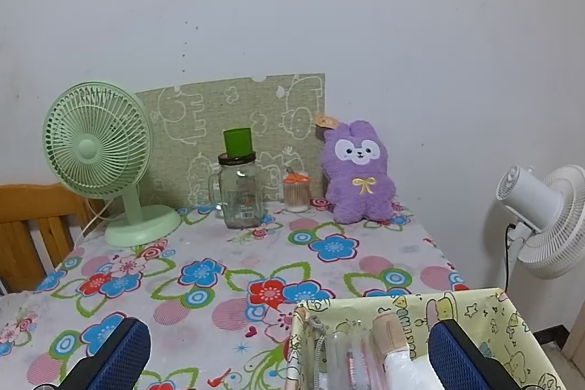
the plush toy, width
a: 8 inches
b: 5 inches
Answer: b
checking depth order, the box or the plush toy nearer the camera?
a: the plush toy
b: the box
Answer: b
